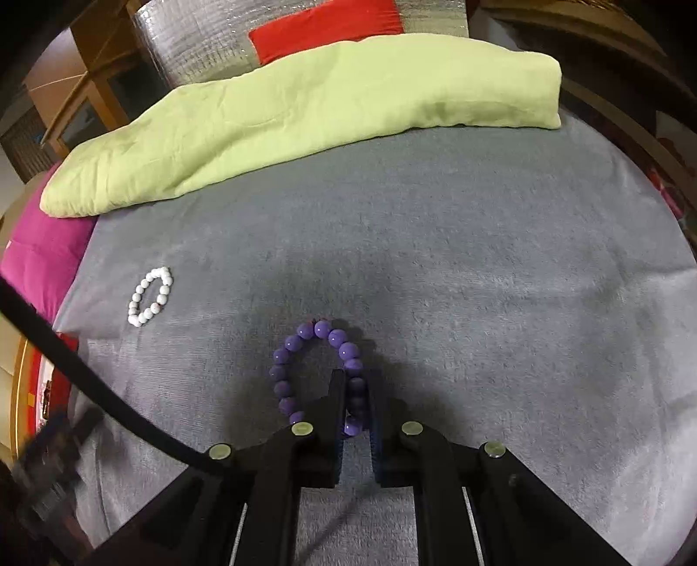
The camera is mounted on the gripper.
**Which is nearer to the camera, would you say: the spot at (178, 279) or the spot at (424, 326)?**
the spot at (424, 326)

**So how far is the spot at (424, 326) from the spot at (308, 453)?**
8.8 cm

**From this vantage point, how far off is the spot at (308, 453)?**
6.8 cm

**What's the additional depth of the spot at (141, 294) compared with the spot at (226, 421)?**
7.9 cm

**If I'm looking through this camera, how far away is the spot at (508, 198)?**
16.7 cm

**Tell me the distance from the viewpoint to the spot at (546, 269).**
13.5 cm

